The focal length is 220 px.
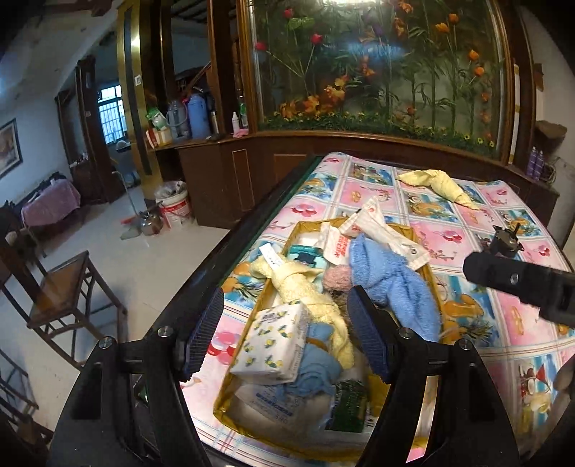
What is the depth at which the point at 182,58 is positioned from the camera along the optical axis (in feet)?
5.226

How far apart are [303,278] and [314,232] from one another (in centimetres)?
13.6

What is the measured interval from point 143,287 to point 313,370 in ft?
4.967

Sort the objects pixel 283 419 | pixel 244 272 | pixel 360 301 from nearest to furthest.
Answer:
pixel 360 301, pixel 283 419, pixel 244 272

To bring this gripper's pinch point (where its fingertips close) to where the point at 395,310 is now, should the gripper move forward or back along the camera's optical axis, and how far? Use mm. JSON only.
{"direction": "forward", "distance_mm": 49}

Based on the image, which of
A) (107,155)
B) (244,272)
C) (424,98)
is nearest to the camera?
(244,272)

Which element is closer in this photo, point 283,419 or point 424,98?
point 283,419

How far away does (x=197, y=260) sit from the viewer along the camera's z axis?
1477 mm

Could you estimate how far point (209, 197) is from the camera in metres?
1.644

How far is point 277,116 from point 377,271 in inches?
56.29

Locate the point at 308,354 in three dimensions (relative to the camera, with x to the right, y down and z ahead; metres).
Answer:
(0.018, 0.092, 0.153)

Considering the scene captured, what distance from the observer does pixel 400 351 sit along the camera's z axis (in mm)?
64

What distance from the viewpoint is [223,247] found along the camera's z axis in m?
0.360

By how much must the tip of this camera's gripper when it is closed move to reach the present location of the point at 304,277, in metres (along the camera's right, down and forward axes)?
(0.021, 0.009, 0.095)

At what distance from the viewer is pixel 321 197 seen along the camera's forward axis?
0.467 m

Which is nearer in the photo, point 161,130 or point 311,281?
point 311,281

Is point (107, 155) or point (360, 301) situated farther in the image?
point (107, 155)

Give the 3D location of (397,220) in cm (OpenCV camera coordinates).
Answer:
(21.9, -2.8, 39.1)

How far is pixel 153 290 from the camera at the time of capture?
49.32 inches

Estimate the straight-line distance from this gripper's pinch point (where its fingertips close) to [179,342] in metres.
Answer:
0.074

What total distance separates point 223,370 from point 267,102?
1.555 metres

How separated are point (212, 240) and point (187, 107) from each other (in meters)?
1.055

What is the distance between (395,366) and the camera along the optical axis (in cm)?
6.0

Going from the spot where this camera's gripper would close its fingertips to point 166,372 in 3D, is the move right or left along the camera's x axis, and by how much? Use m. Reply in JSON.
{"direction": "left", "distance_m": 0.037}

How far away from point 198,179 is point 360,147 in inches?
46.49

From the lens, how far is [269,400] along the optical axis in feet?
0.468

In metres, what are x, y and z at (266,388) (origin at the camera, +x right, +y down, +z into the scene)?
(-0.015, 0.125, 0.148)
